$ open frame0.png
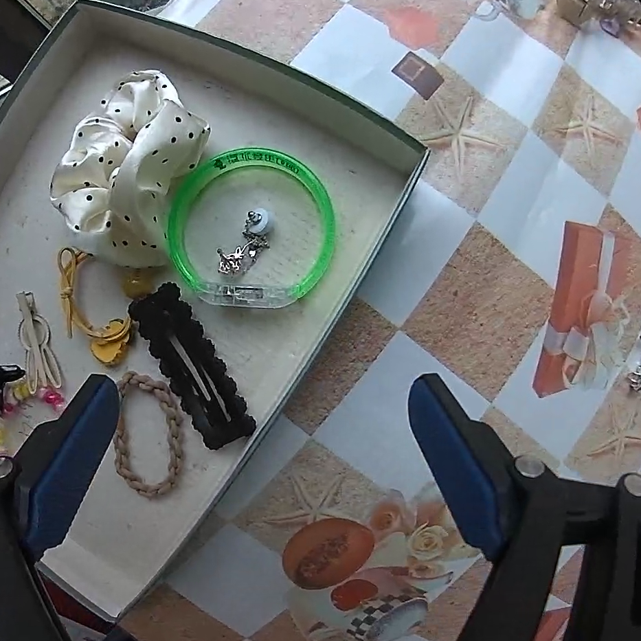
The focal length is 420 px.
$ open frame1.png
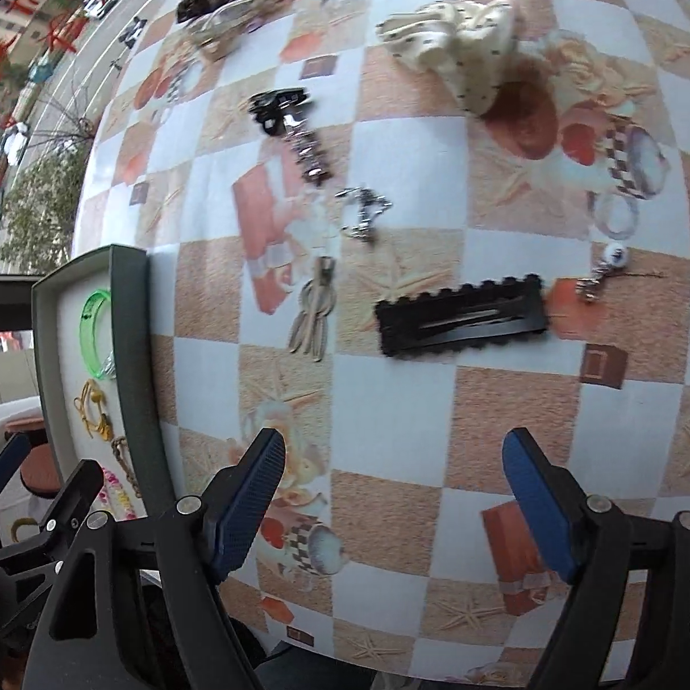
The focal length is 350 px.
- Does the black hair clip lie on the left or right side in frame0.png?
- Left
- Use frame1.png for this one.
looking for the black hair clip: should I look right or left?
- Right
